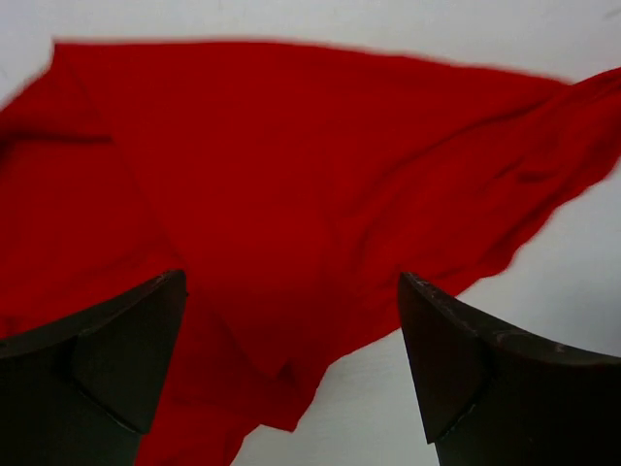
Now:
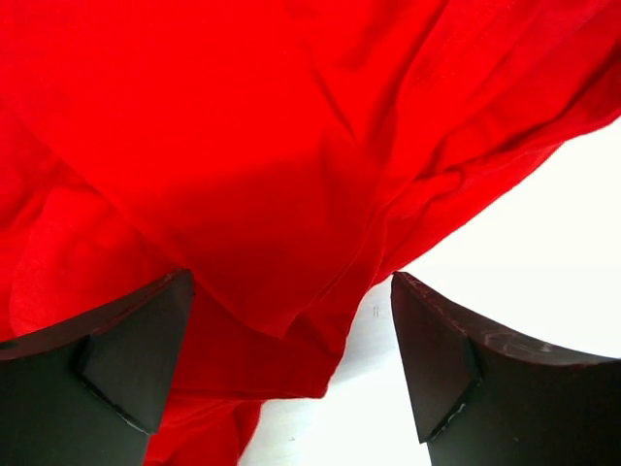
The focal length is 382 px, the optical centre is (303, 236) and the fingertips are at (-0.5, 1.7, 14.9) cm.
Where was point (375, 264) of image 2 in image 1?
[345, 338]
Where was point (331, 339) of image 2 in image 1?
[306, 388]
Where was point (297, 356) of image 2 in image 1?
[280, 396]
